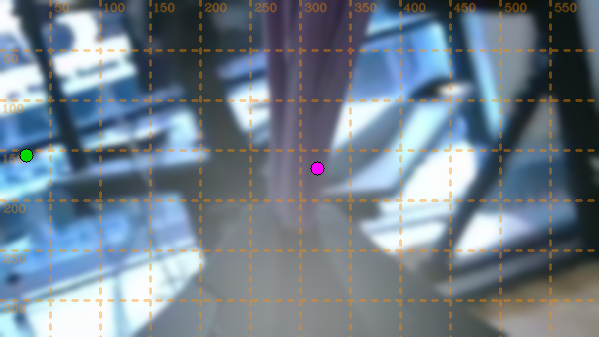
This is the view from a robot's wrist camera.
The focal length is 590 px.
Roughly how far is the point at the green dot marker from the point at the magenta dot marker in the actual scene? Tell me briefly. Just about 127.4 inches.
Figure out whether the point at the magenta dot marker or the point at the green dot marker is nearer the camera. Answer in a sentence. The point at the magenta dot marker is closest.
